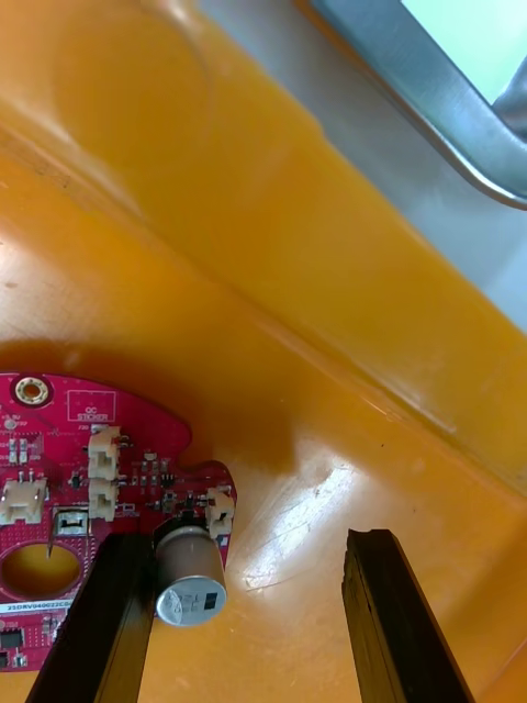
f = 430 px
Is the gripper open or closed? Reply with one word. Open
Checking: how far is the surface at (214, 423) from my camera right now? About 11.5 centimeters
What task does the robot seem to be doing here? It seems to be handling a circuit board in an orange tray or bin, either picking it up or putting it down.
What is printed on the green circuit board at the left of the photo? The circuit board is red rather than green, and it has a box printed with the words "QC STICKER".
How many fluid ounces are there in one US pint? There are 16 US fluid ounces in one US pint.
